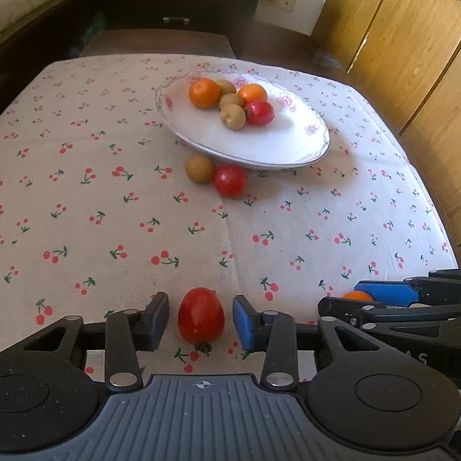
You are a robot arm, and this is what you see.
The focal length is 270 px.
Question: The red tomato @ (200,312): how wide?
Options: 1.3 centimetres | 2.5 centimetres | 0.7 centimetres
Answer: 2.5 centimetres

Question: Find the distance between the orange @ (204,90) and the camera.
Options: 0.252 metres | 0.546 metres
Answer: 0.252 metres

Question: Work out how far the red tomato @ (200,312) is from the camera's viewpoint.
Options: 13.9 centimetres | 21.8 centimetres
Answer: 13.9 centimetres

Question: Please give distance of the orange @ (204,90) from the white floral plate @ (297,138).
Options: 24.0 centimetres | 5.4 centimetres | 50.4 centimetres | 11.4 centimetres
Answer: 11.4 centimetres

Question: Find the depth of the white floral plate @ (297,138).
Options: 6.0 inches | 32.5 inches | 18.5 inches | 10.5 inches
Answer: 10.5 inches

